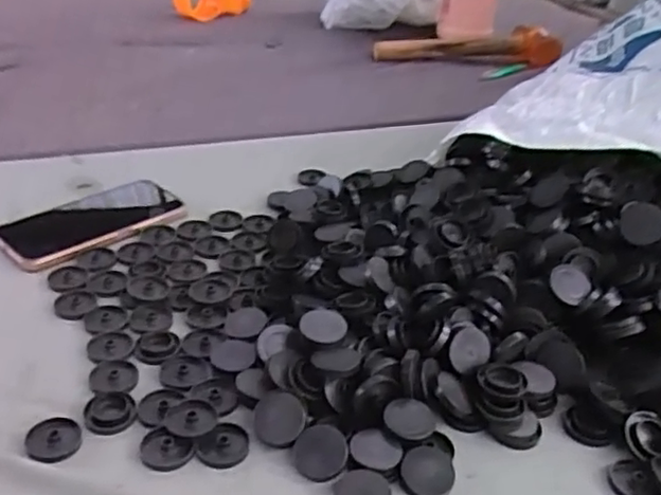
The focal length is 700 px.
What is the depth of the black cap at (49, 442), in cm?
43.4
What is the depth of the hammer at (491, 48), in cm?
114.1
